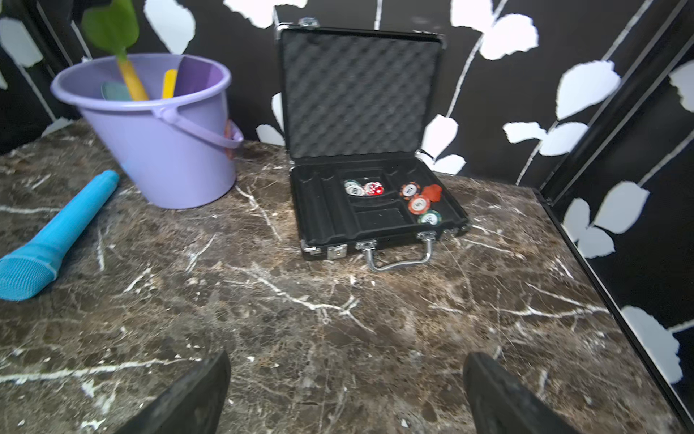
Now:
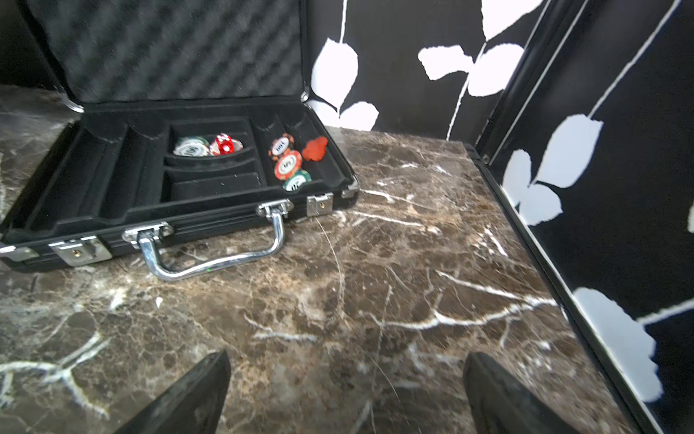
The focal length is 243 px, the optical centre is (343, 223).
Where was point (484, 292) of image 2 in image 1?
[559, 299]
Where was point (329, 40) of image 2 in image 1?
[439, 115]
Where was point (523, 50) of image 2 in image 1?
[587, 127]
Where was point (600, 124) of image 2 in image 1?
[647, 192]
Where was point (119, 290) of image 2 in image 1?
[350, 275]
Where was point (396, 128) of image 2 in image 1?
[477, 174]
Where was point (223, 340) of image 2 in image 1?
[414, 306]
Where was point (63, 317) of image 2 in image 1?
[332, 285]
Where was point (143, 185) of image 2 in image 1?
[342, 214]
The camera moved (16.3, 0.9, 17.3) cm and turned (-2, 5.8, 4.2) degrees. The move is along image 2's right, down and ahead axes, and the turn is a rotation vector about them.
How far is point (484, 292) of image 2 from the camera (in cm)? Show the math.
Match in image 1: (559, 299)
Lens distortion: small
Corrected for the turn = (559, 299) rotated by (2, -5.8, -4.2) degrees = (521, 271)
Disparity in x = 521 - 484 = 37 px
Pixels from centre = 521 - 343 = 178 px
Depth = (focal length * move right - pixels from centre * move ahead) / disparity = (243 * 16.3 - 178 * 17.3) / 37 = (3960.9 - 3079.4) / 37 = 881.5 / 37 = 23.8 cm
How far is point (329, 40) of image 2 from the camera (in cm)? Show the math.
Match in image 1: (439, 115)
Lens distortion: small, but non-square pixels can throw off triangulation
Depth by eye ~ 38.0 cm
